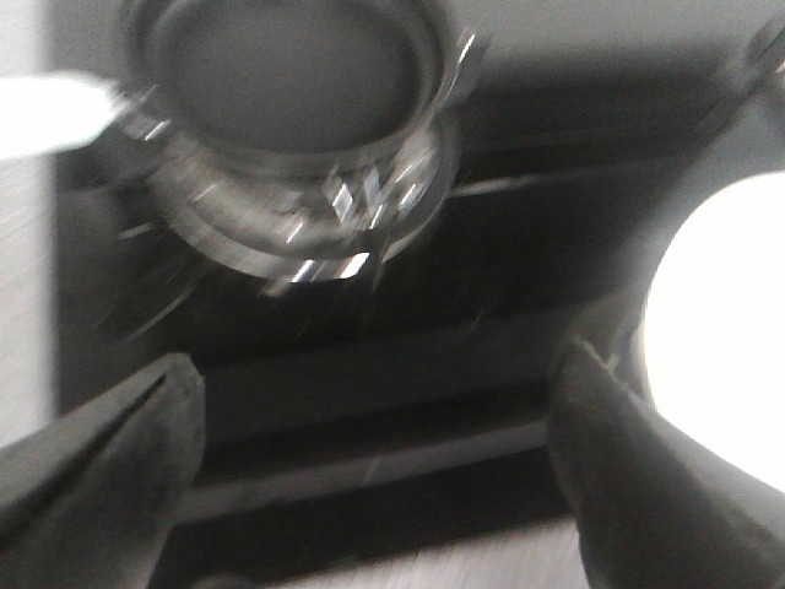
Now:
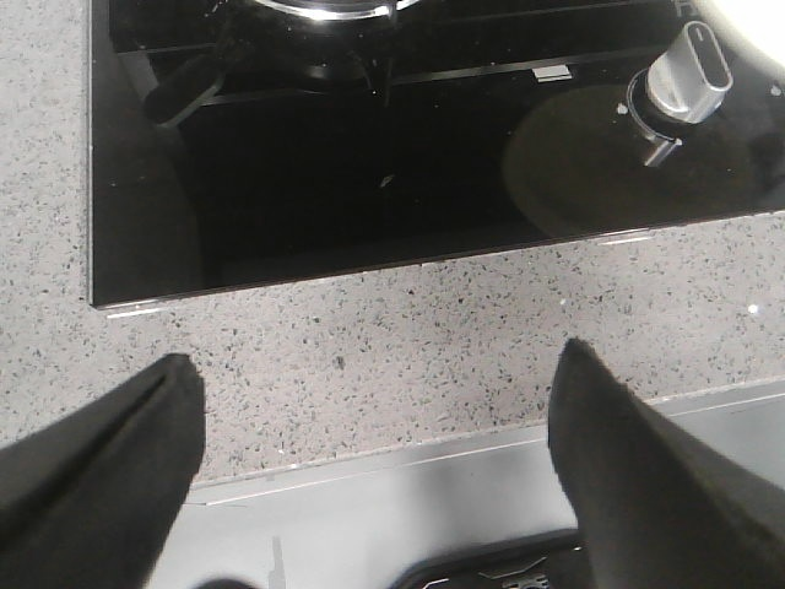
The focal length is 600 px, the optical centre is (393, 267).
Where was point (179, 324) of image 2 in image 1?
out of view
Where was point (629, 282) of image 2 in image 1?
hidden
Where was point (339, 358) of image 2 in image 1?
out of view
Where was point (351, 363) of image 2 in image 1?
out of view
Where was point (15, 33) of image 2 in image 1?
out of view
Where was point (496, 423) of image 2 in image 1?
out of view
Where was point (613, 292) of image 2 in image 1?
hidden
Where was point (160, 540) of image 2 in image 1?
on the gripper
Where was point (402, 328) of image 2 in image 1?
out of view
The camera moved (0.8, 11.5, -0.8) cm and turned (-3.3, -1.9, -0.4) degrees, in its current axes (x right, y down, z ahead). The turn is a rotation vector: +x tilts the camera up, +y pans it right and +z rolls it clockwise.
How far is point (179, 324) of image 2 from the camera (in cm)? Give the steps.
In image 1: out of view, so can't triangulate
Depth by eye ≈ 28.2 cm
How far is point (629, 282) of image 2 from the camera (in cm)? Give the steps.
In image 1: hidden, so can't triangulate
Depth by eye ≈ 30.1 cm
